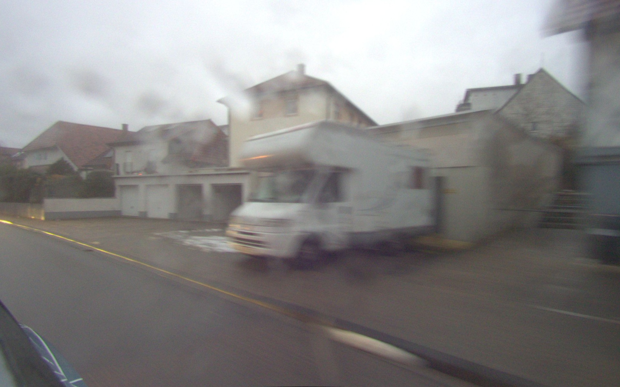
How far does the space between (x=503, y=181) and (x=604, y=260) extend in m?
3.57

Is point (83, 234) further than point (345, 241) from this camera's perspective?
Yes

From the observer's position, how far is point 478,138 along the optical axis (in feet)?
29.7

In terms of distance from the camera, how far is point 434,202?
9.48 m

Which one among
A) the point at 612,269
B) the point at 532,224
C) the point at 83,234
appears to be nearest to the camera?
the point at 612,269

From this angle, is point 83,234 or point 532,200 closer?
point 532,200

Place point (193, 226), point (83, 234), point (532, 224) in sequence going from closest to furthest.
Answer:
point (532, 224), point (83, 234), point (193, 226)

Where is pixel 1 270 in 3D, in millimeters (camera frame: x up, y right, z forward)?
(-1647, -6628, 7030)

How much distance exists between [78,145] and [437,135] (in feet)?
143

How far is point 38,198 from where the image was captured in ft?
70.3

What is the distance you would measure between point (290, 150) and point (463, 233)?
6.31 m

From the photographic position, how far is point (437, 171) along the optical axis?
1002cm

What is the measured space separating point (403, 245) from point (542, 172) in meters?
7.63

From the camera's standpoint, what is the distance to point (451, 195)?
980 centimetres

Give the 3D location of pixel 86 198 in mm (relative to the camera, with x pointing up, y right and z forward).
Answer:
(-385, -14292, 21028)

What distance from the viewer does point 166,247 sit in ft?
30.9

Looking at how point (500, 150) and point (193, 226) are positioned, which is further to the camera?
point (193, 226)

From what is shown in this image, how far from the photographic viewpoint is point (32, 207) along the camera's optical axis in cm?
2191

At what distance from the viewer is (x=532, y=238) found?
8.87m

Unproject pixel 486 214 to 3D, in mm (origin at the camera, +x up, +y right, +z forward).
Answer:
(-588, 5012, 8888)

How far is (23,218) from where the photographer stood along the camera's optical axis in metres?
23.4

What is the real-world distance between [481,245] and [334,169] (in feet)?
17.1

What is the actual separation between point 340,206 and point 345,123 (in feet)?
5.53
